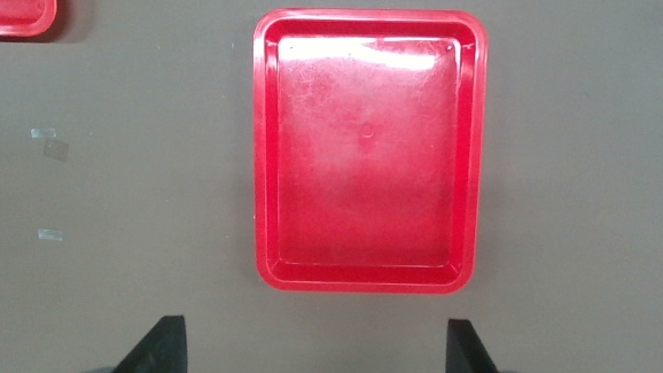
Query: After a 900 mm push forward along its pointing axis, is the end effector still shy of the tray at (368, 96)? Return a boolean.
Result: false
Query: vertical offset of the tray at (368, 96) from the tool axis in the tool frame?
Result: up by 101 mm
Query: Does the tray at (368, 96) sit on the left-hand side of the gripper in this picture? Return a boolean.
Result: false
